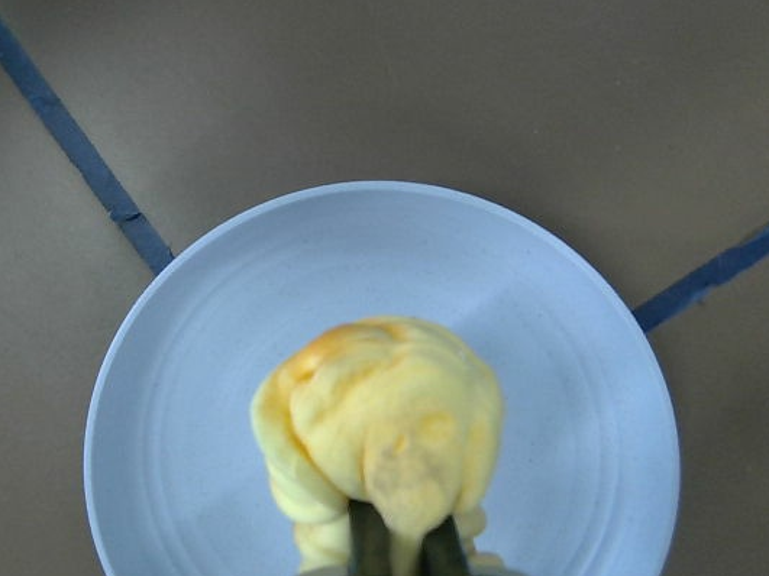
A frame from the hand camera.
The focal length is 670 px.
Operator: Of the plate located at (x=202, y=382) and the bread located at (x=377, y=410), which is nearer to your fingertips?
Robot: The bread sits closer.
